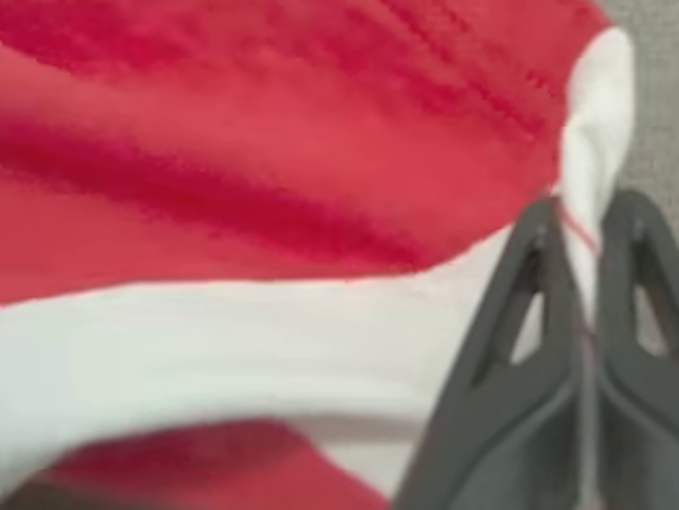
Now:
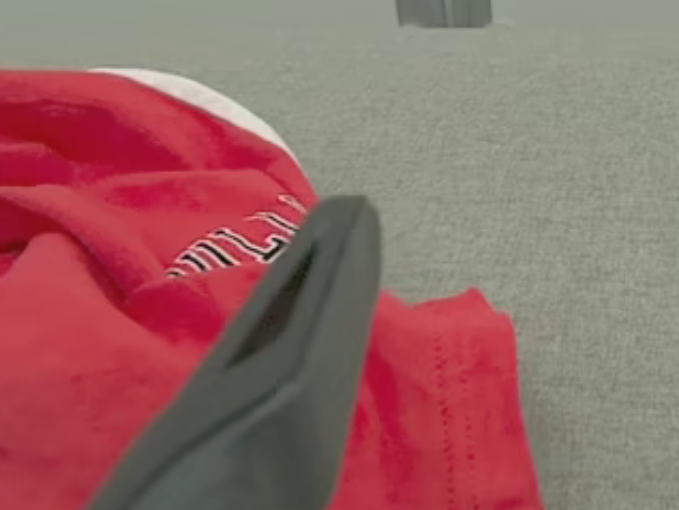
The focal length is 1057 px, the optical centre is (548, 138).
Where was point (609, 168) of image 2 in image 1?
out of view
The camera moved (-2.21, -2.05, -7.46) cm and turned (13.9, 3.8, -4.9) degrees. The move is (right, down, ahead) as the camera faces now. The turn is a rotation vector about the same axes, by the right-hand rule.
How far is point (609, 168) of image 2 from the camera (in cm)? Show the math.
Match in image 1: out of view, so can't triangulate
Depth ≈ 37.1 cm
